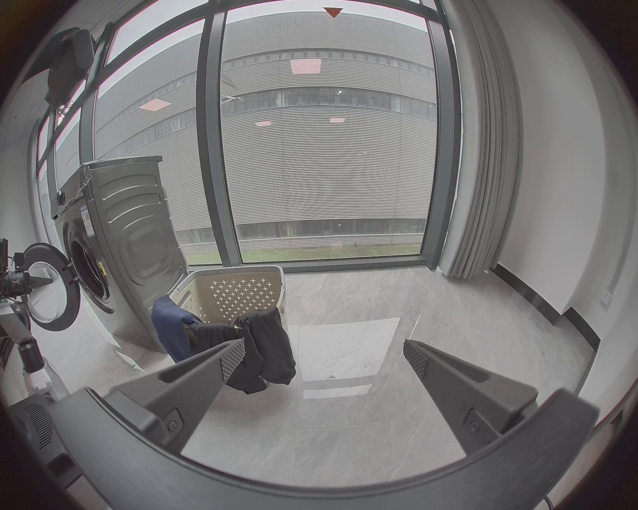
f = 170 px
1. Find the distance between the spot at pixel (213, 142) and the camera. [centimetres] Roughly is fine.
Around 79 centimetres.
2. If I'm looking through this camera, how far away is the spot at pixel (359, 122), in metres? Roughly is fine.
Somewhere near 0.87 metres.
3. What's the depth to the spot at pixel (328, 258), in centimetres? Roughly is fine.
That's 129 centimetres.
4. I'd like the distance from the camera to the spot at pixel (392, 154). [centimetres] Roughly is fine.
96 centimetres.
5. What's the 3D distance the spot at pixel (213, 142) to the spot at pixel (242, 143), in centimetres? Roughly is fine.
Straight line: 17 centimetres.
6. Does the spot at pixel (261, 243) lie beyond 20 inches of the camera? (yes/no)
yes
